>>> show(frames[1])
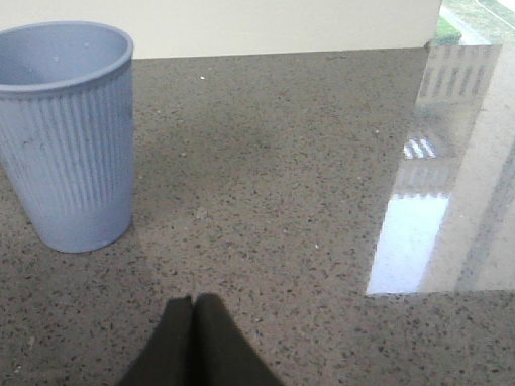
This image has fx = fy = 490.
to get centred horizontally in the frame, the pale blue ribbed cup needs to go right.
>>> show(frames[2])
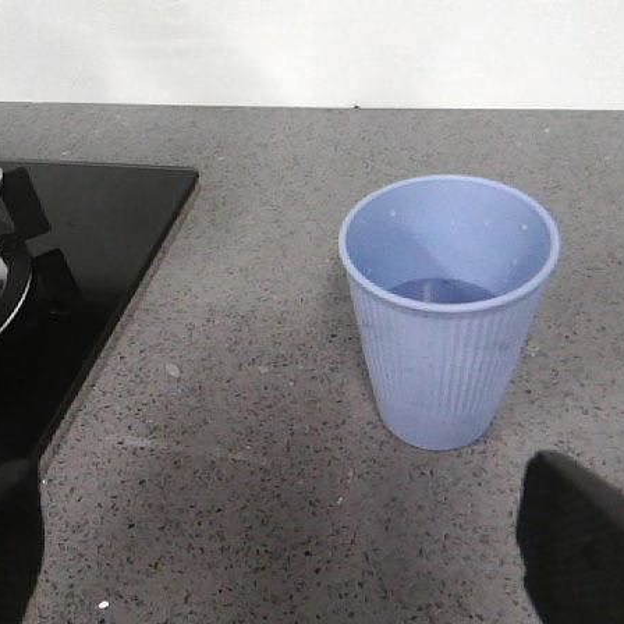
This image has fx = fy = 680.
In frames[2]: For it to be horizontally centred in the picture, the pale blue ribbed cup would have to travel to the left.
